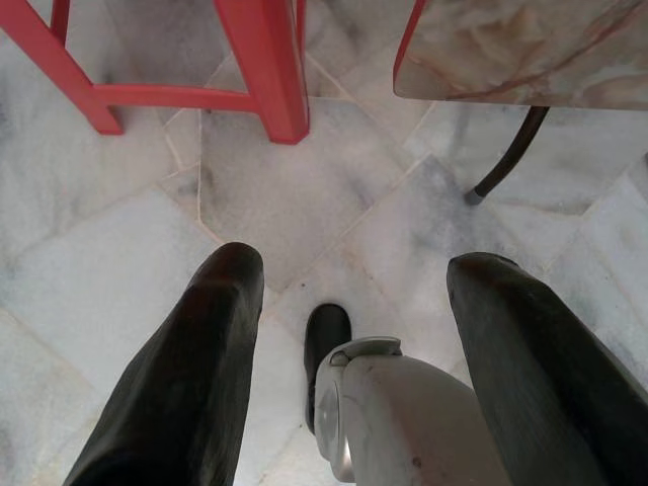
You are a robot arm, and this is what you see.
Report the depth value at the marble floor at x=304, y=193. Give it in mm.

647 millimetres

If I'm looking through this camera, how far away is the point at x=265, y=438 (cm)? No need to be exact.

61 centimetres

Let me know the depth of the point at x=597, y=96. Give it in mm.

368 millimetres

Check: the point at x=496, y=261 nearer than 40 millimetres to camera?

no

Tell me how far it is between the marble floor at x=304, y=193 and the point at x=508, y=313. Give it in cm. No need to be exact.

58 centimetres

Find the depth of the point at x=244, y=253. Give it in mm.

97 millimetres

